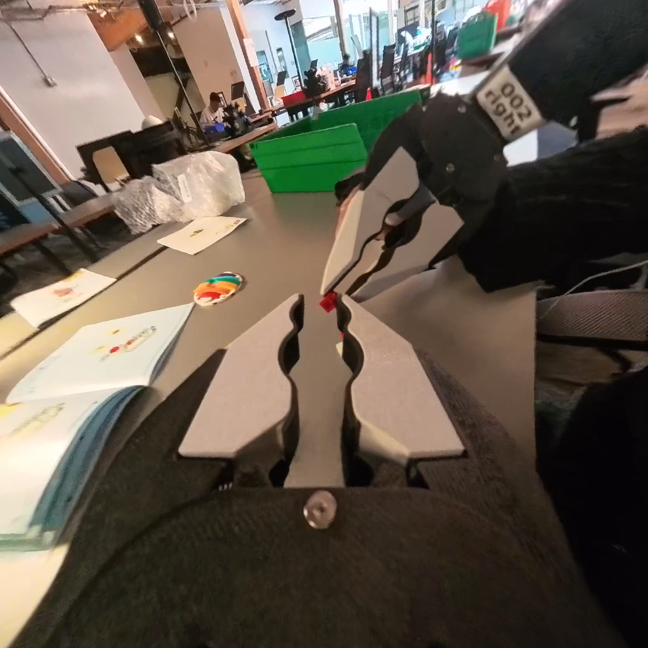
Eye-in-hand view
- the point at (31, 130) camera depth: 453.3 cm
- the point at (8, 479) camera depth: 17.6 cm
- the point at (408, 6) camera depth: 446.3 cm
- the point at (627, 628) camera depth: 13.1 cm
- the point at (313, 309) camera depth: 27.3 cm
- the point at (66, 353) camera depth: 32.3 cm
